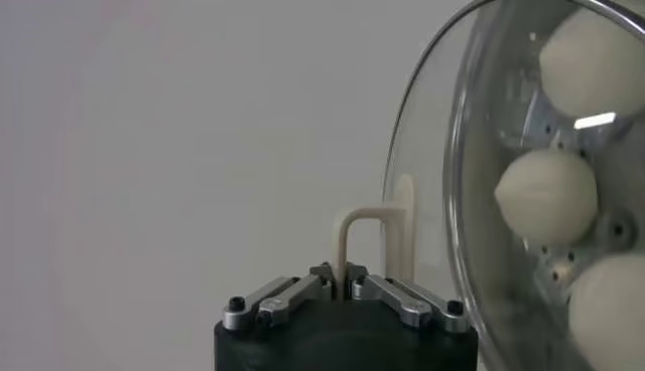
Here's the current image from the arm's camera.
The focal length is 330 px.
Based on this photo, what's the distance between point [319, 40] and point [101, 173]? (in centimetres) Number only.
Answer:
40.5
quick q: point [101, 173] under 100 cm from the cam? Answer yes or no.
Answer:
Yes.
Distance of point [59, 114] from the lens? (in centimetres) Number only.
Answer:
51.6
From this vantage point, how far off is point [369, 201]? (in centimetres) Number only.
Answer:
53.3
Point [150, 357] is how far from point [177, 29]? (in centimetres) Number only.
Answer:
52.3
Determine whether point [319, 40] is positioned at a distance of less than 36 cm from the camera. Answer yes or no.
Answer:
No.
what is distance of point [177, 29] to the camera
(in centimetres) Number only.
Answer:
52.1
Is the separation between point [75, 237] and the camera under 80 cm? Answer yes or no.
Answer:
Yes.
